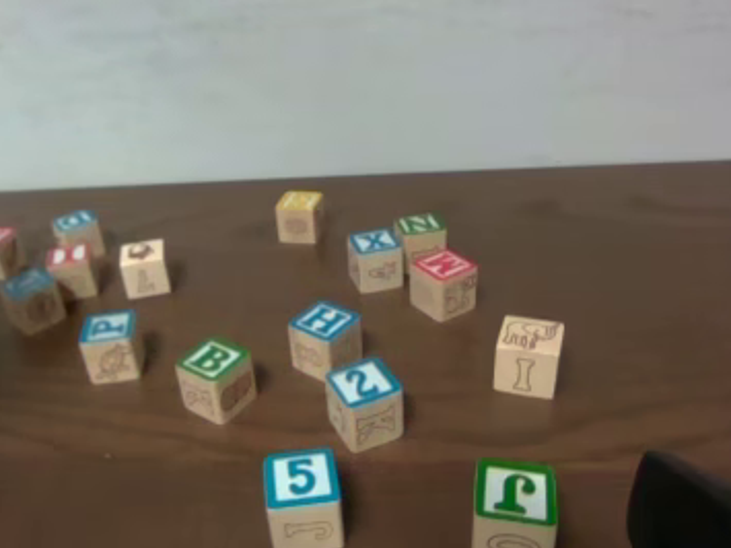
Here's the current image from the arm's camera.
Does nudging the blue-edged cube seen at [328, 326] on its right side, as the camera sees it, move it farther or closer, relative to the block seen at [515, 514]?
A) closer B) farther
B
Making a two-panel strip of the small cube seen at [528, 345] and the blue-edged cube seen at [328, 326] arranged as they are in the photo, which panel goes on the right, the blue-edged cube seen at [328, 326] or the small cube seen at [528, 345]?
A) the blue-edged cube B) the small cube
B
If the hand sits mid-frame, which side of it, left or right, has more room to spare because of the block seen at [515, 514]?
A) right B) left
B
